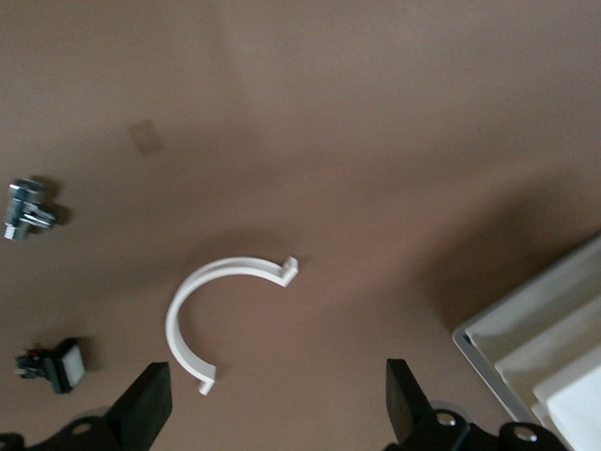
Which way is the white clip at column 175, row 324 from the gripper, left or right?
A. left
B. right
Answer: A
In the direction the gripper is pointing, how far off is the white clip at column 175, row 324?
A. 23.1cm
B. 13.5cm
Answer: A
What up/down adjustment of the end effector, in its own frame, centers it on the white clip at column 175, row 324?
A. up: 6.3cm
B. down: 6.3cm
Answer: B
